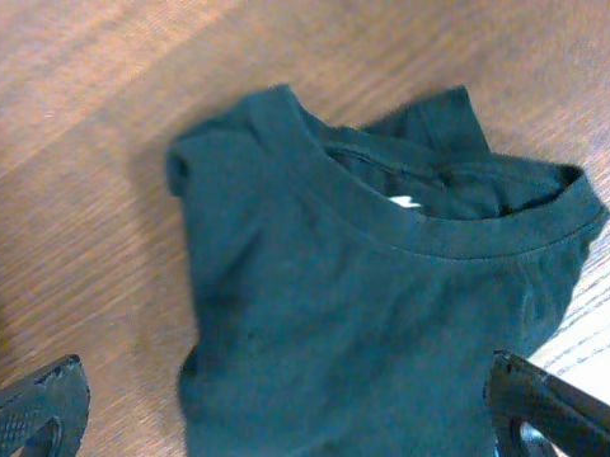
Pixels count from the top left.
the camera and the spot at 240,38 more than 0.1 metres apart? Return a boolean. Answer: True
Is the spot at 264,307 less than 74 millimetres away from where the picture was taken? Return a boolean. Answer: False
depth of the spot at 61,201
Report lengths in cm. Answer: 23.2
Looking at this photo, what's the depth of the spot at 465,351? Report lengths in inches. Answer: 7.2
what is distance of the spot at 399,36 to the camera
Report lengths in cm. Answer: 22.5
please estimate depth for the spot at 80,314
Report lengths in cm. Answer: 22.3
